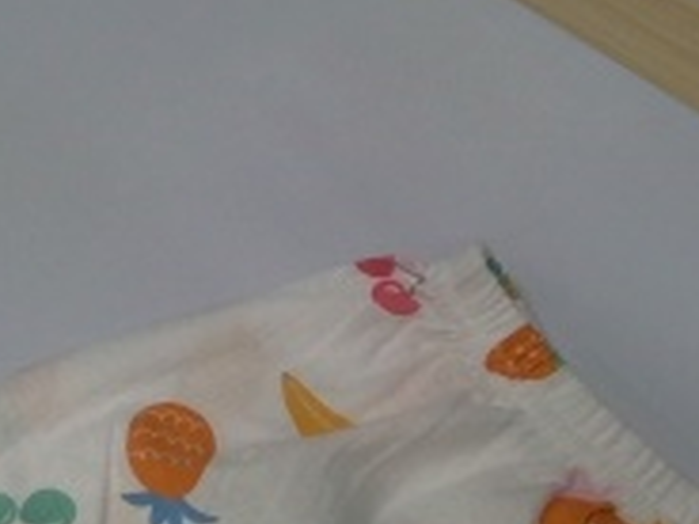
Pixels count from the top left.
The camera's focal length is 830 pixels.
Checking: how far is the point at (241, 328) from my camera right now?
around 25.3 cm
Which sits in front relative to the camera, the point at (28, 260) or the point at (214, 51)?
the point at (28, 260)
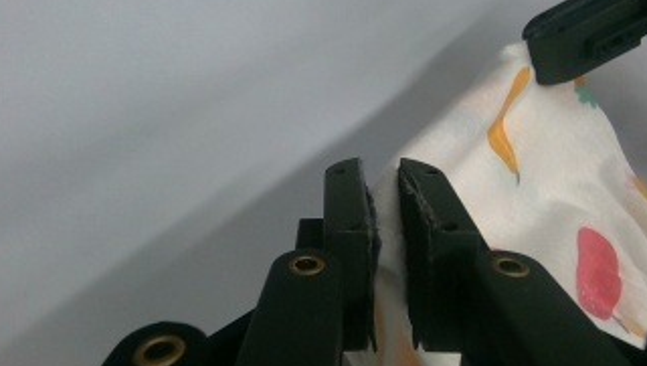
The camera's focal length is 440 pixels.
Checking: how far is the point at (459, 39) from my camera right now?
around 24.9 cm
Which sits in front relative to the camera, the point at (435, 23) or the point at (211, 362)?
the point at (211, 362)
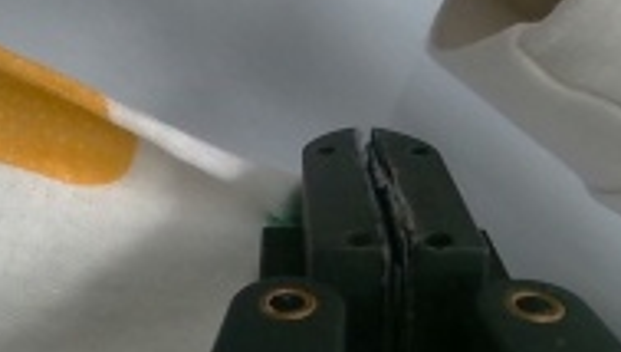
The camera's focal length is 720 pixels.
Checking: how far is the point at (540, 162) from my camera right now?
around 22.6 cm
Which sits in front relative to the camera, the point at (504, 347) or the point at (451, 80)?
the point at (504, 347)
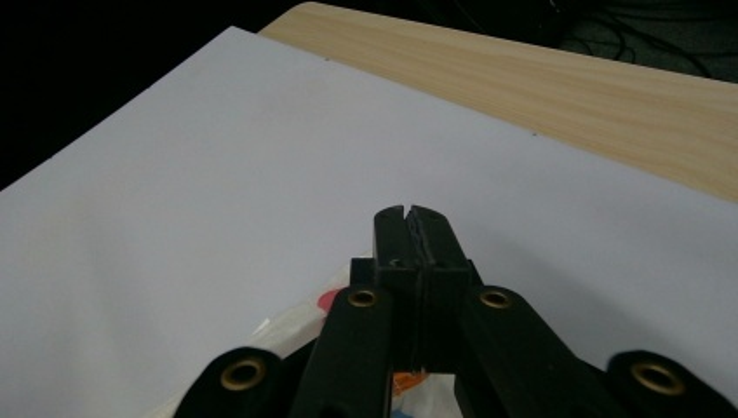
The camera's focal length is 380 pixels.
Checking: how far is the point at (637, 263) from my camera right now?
around 15.0 cm
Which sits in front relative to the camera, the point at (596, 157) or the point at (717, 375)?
the point at (717, 375)
